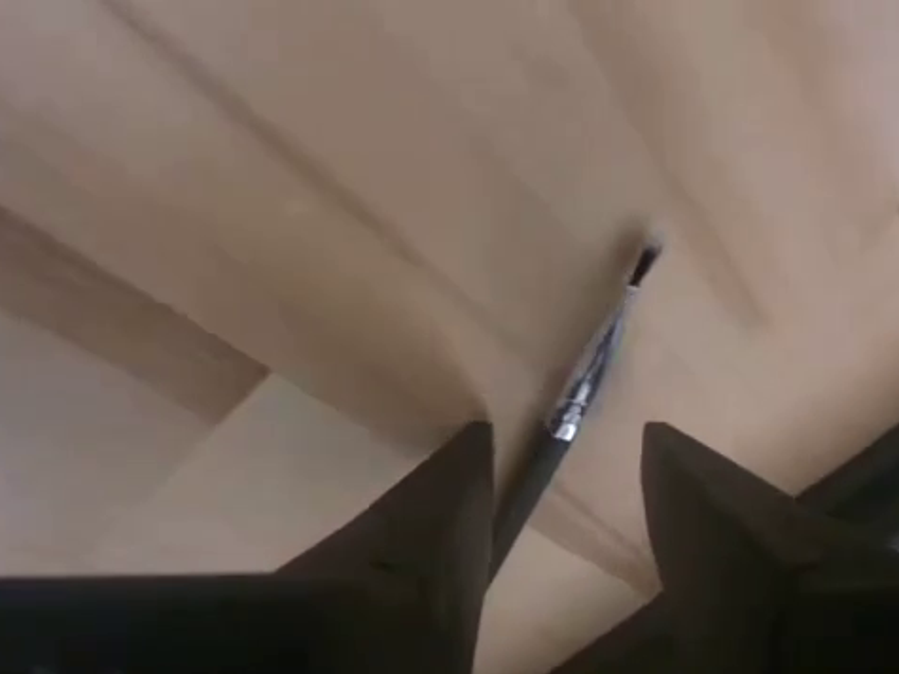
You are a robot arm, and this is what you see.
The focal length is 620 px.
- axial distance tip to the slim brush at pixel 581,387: 0.012 meters
